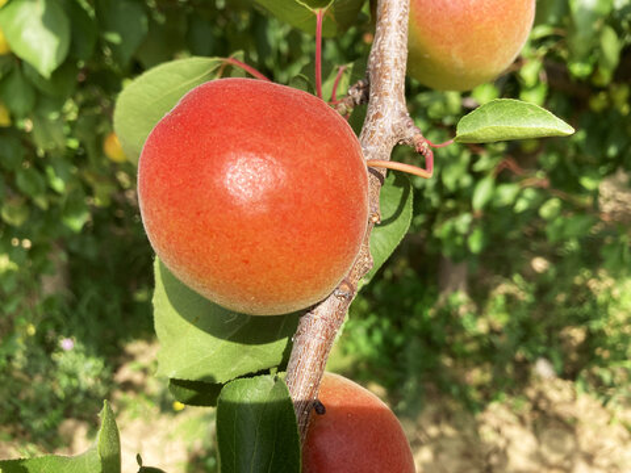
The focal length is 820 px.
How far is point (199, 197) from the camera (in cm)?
16.3
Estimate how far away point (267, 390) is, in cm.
16.5
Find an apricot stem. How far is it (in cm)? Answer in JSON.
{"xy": [318, 51], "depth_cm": 20.9}
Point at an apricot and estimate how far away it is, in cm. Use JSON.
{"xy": [254, 195], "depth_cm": 16.2}
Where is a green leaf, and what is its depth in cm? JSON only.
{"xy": [213, 335], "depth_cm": 19.6}
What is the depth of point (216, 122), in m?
0.165
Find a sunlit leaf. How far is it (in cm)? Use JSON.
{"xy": [509, 122], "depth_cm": 17.6}
